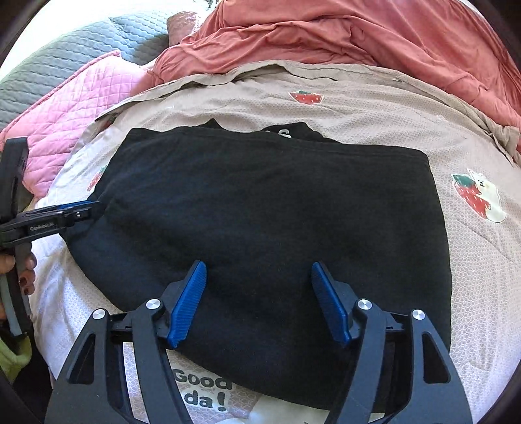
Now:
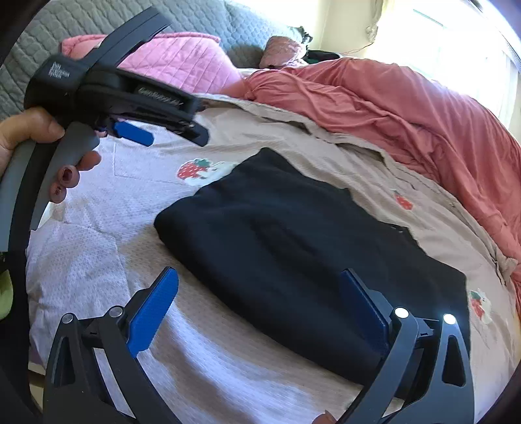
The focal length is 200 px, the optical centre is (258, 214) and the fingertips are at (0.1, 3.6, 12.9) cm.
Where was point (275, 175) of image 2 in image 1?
[131, 150]
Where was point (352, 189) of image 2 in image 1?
[223, 116]
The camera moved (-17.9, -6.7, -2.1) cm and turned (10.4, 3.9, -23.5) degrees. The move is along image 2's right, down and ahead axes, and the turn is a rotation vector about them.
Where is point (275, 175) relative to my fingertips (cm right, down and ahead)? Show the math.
Match in image 1: (131, 150)
Lens distortion: too large to triangulate
Depth ≈ 26.3 cm
Right of the camera = (x - centre x) * depth / focal length = (275 - 258) * 26.3 / 200 = 2.2 cm
Down from the camera = (y - centre y) * depth / focal length = (175 - 214) * 26.3 / 200 = -5.1 cm
Offset = (right, down, depth) - fingertips = (2.2, -5.1, 26.3) - (0.1, 3.6, 12.9) = (2.1, -8.7, 13.4) cm
Would closing now pinch that exact spot? no
